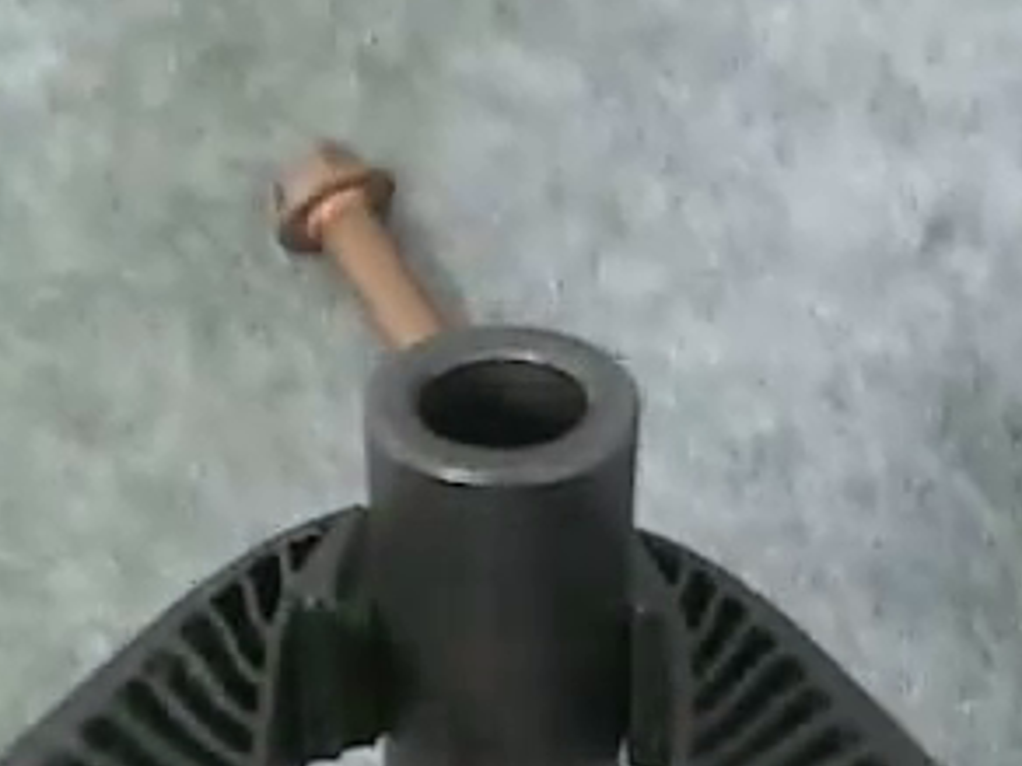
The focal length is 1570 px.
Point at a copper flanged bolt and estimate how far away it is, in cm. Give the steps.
Pixel: (330, 201)
Edge pixels: (293, 169), (432, 302)
Apparent size = √((432 - 293)² + (302 - 169)²) = 192 px
Physical size ≈ 3.0 cm
Depth = focal length · physical size / apparent size = 1570 · 3.0 / 192 = 24.5 cm
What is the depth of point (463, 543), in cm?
10.7
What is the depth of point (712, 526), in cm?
23.1
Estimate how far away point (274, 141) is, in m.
0.27
